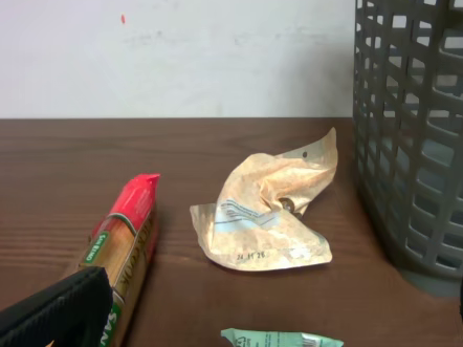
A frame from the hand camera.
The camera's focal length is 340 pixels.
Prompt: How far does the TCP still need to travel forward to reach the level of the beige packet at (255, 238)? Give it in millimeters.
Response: 172 mm

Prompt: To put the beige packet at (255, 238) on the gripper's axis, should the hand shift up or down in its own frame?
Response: Down

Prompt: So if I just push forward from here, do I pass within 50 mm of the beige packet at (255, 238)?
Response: Nope

